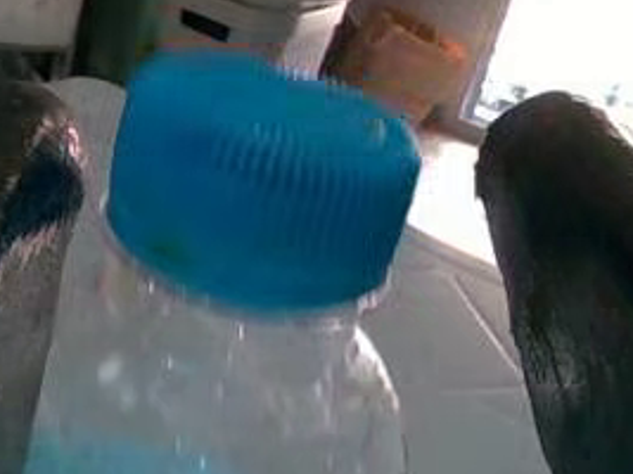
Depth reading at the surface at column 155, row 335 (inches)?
3.8 inches
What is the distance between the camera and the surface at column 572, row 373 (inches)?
3.5 inches
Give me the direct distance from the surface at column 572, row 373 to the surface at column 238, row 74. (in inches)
1.6 inches
